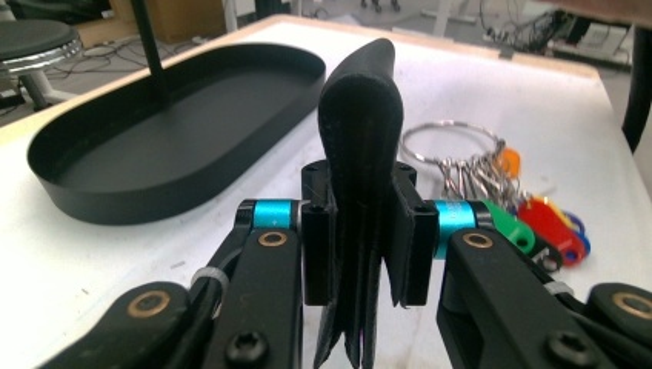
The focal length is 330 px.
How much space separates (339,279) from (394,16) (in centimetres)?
337.2

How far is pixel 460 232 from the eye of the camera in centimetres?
7.5

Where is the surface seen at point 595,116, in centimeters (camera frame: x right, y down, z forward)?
(29.7, -7.5, 36.4)

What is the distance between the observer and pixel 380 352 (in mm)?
165

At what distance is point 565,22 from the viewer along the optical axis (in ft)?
7.995

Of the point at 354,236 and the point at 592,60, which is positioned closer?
the point at 354,236

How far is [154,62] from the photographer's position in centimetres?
32.0

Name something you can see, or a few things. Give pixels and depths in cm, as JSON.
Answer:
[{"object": "wallet", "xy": [362, 154], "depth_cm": 8.3}]

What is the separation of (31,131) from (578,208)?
1.630 ft

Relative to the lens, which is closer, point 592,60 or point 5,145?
point 5,145

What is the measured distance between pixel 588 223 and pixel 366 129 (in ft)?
0.795

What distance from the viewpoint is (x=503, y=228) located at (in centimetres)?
21.6

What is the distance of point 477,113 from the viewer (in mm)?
358

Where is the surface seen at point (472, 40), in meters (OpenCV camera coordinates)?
(1.135, -1.113, 2.570)

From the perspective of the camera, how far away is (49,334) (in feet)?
0.547

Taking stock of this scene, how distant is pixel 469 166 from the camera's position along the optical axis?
0.253 meters

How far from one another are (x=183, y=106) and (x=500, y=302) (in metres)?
0.358

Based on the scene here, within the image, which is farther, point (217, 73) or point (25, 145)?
point (217, 73)
